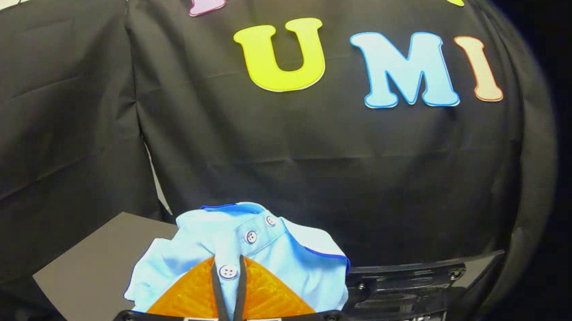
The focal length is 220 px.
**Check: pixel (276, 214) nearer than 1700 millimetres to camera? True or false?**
True

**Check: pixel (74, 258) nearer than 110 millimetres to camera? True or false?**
False

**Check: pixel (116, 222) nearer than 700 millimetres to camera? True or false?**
True

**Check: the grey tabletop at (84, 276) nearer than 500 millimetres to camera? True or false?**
True

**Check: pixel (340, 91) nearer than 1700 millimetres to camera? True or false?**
True

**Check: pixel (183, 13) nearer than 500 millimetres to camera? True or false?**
False

